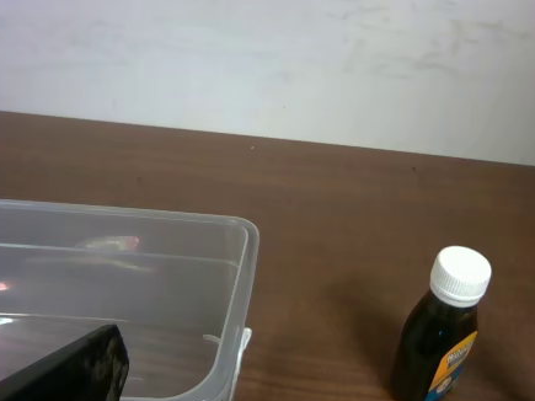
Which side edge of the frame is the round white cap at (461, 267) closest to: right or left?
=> right
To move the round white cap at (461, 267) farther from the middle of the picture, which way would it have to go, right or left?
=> right
